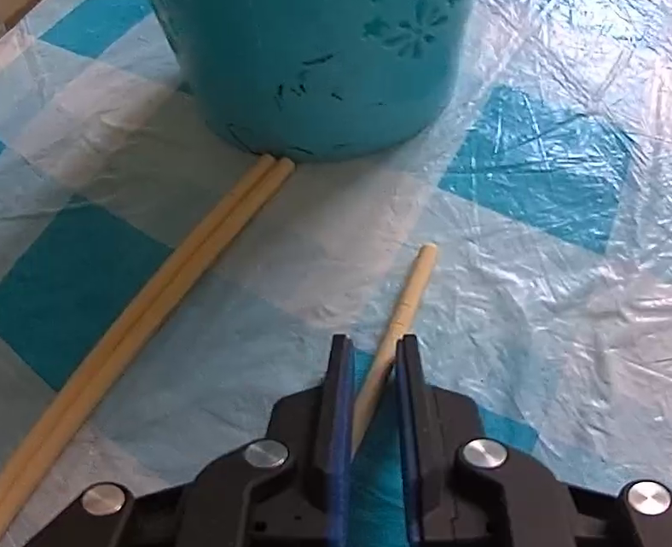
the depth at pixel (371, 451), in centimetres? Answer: 12.4
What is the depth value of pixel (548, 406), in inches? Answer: 5.0
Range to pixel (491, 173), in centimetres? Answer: 16.2
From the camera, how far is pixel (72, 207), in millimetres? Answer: 167
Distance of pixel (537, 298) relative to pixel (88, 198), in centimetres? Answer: 15.0
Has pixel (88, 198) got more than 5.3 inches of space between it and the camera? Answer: yes
